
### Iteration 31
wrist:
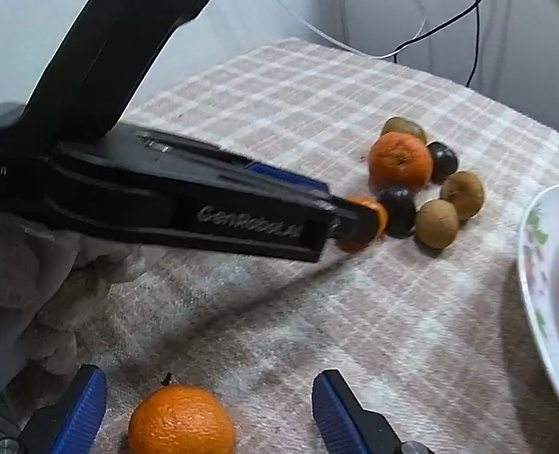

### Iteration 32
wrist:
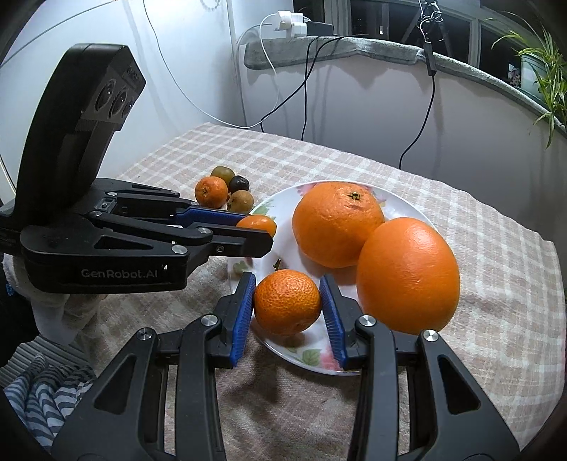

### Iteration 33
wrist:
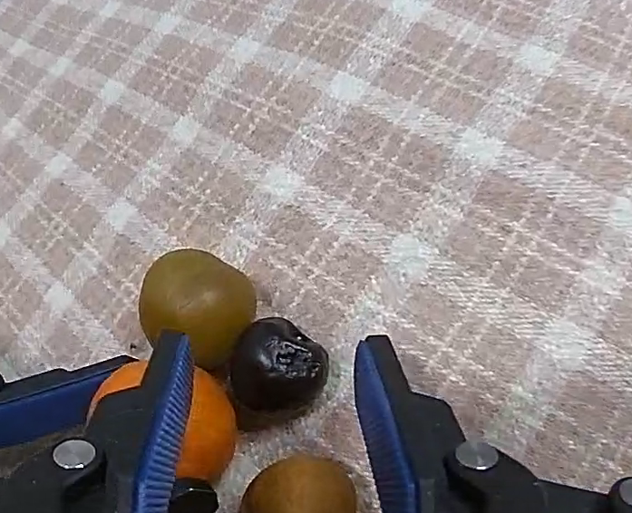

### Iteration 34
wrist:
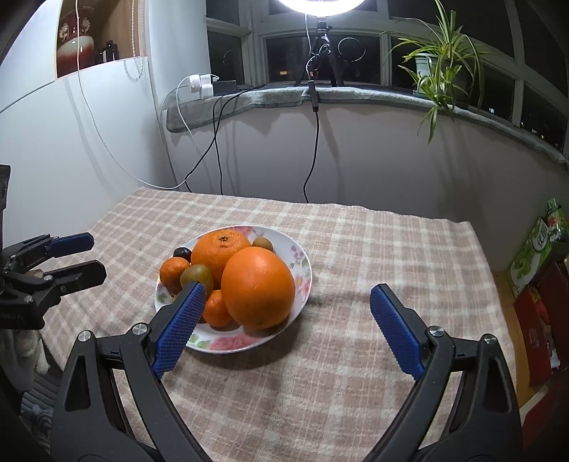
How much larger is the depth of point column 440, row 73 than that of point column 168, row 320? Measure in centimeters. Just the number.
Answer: 15.6
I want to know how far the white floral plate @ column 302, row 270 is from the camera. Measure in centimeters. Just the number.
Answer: 23.0
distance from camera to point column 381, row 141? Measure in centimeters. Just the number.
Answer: 41.3
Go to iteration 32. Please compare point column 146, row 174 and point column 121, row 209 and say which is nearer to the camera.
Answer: point column 121, row 209
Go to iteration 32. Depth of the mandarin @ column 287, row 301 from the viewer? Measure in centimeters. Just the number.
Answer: 9.9
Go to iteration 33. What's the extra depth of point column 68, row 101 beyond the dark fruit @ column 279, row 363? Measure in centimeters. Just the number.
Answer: 8.8
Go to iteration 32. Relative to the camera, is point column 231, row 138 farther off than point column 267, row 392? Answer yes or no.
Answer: Yes.
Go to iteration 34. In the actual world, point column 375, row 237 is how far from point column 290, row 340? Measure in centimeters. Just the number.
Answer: 19.5
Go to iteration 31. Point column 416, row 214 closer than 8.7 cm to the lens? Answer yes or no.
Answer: No.
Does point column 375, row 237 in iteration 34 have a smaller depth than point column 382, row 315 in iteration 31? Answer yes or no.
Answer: No.
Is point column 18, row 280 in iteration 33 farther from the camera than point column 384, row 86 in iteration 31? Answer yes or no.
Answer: No.
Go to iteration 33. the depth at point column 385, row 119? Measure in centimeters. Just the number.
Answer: 16.8
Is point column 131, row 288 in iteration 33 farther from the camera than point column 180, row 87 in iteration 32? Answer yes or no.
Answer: No.
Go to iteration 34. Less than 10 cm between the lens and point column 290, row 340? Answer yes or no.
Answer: No.
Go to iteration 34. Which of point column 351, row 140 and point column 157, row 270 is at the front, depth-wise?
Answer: point column 157, row 270
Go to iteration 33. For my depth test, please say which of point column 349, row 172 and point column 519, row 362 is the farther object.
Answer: point column 349, row 172
